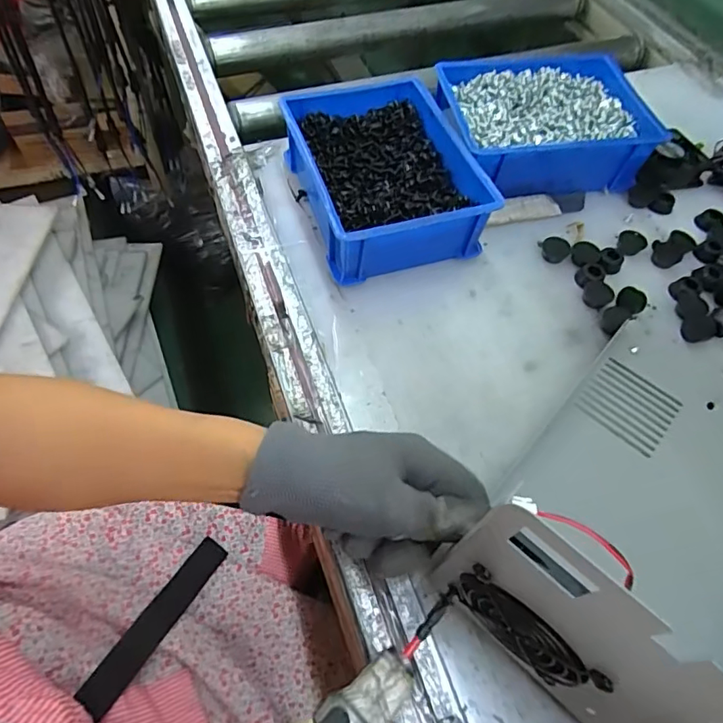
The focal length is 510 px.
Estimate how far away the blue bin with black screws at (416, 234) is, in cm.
48.1
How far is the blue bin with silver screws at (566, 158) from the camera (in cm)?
52.8
